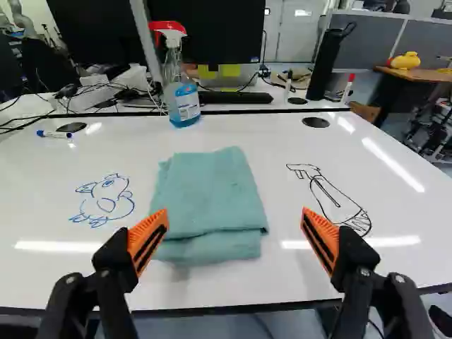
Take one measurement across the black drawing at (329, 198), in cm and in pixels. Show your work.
True size ≈ 19.2 cm
Edge pixels: (291, 164), (367, 233)
Size in the image = √((367 - 291)² + (233 - 164)²) = 103 px
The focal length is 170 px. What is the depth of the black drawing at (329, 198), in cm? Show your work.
Depth = focal length × true size / size in the image = 170 × 19.2 / 103 = 31.7 cm
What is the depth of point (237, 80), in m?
0.887
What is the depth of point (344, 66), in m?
1.618
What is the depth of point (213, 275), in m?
0.216
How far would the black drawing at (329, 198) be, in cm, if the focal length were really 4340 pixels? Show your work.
Depth = focal length × true size / size in the image = 4340 × 19.2 / 103 = 809.0 cm
